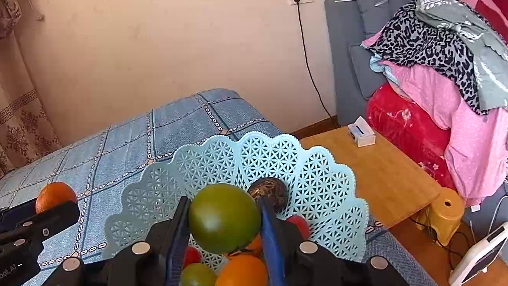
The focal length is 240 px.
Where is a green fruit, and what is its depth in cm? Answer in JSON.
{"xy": [223, 215], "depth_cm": 10.1}
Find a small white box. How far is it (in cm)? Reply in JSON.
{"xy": [361, 131], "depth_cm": 95.4}
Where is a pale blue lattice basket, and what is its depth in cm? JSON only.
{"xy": [320, 186], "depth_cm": 21.4}
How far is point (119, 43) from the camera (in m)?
1.04
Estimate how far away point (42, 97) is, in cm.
101.9
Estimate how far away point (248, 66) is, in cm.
128.3
